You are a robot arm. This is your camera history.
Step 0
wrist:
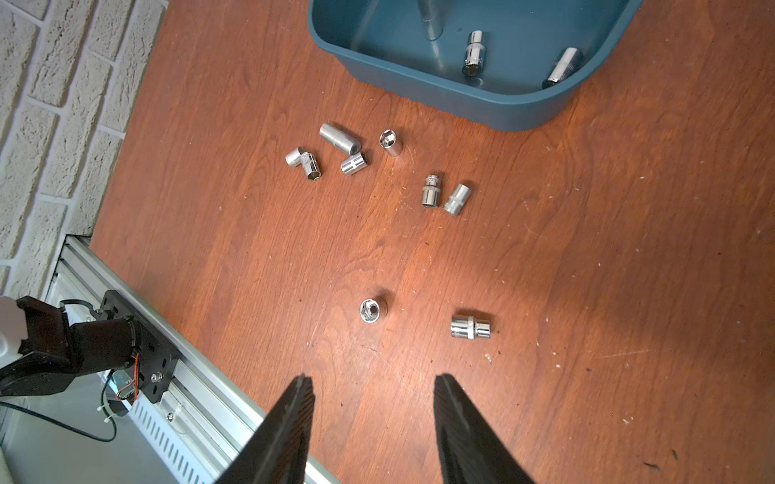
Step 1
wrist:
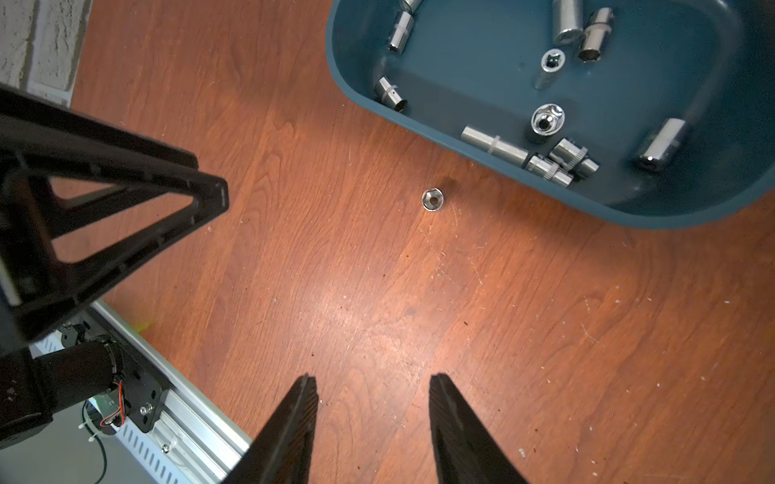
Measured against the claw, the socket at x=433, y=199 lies right.
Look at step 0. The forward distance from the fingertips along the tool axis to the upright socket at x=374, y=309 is 13.2cm.
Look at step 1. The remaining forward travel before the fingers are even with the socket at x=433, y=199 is 15.1cm.
